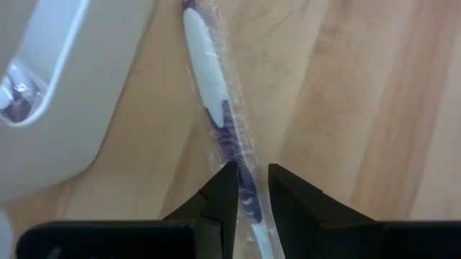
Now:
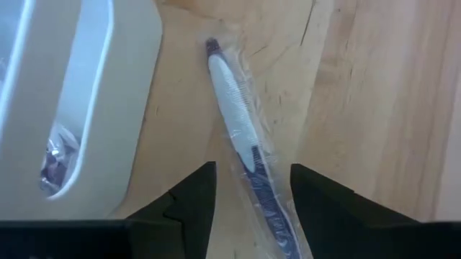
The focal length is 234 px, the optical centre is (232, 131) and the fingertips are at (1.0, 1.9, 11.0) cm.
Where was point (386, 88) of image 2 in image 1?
[382, 62]
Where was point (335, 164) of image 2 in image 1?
[326, 134]
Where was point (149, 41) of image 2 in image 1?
out of view
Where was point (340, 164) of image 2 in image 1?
[331, 134]
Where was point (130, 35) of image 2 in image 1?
out of view
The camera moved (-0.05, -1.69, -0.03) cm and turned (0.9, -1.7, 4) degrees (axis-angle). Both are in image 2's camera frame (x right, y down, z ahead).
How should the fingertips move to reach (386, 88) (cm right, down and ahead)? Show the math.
In image 1: (382, 62)
Lens distortion: small
With the camera's turn undone = (382, 62) rotated by (-0.9, 1.7, -4) degrees = (386, 54)
Shift in y = 54 - 88 = -34 px
Pixels from centre = 54 - 131 = -77 px
Depth = (focal length * move down - pixels from centre * move ahead) / shift = (234 * (-1.69) - (-77) * (-0.03)) / (-34) = (-395.46 - 2.31) / (-34) = -397.77 / (-34) = 11.7 cm
Right of the camera = (x - centre x) * depth / focal length = (386 - 232) * 11.7 / 234 = 7.7 cm
Down from the camera = (y - centre y) * depth / focal length = (88 - 131) * 11.7 / 234 = -2.1 cm
From the fingertips = (right, down, depth) - fingertips = (7.7, -2.1, 11.7) - (1.0, 1.9, 11.0) = (6.7, -4.0, 0.7) cm
If I closed now, would that point be between the fingertips? no
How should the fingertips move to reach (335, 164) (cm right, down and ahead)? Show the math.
In image 1: (326, 134)
Lens distortion: small
With the camera's turn undone = (326, 134) rotated by (-0.9, 1.7, -4) degrees = (334, 131)
Shift in y = 131 - 164 = -33 px
Pixels from centre = 131 - 131 = 0 px
Depth = (focal length * move down - pixels from centre * move ahead) / shift = (234 * (-1.69) - 0 * (-0.03)) / (-33) = (-395.46 - 0) / (-33) = -395.46 / (-33) = 12.0 cm
Right of the camera = (x - centre x) * depth / focal length = (335 - 232) * 12.0 / 234 = 5.3 cm
Down from the camera = (y - centre y) * depth / focal length = (164 - 131) * 12.0 / 234 = 1.7 cm
From the fingertips = (right, down, depth) - fingertips = (5.3, 1.7, 12.0) - (1.0, 1.9, 11.0) = (4.3, -0.2, 1.0) cm
If I closed now, would that point be between the fingertips? maybe
